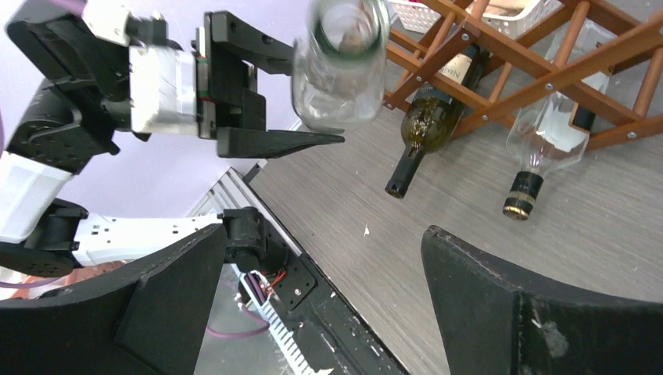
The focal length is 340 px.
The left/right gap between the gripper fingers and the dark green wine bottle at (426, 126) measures 0.144 metres right.
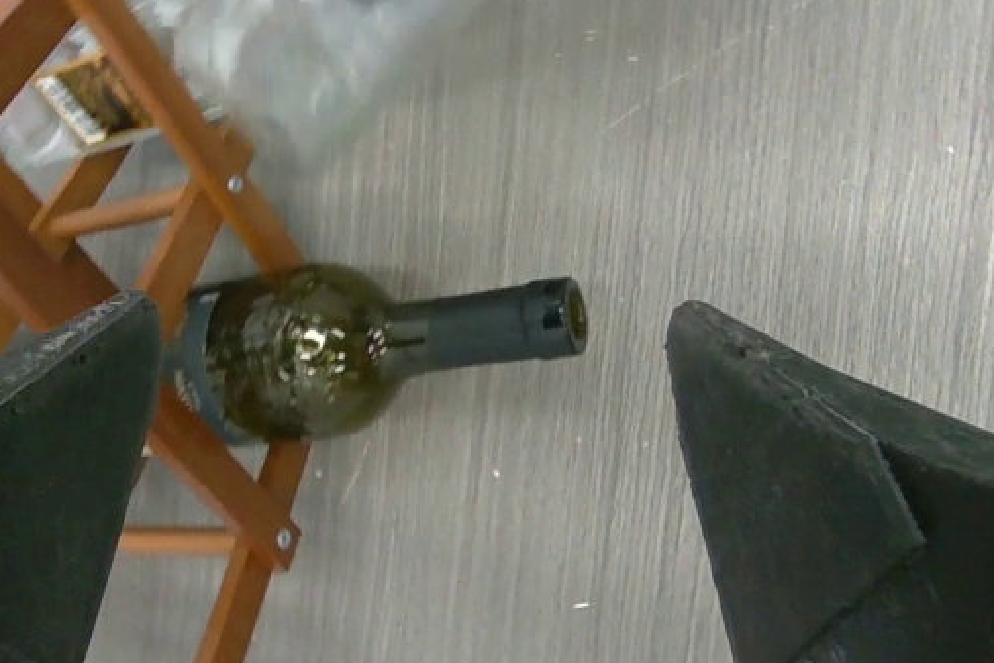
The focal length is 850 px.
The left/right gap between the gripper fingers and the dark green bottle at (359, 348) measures 0.023 metres left.
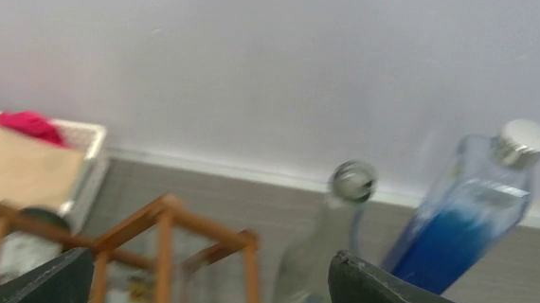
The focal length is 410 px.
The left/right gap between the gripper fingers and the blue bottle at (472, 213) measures 0.219 metres right.
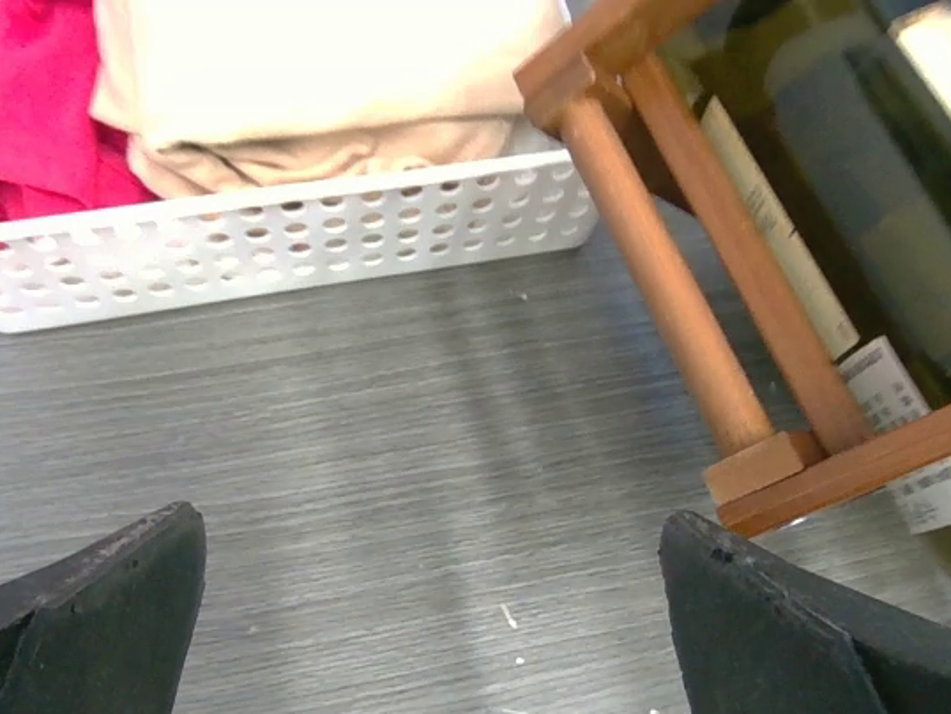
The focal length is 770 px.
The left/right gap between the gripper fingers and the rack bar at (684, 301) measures 0.058 metres right.
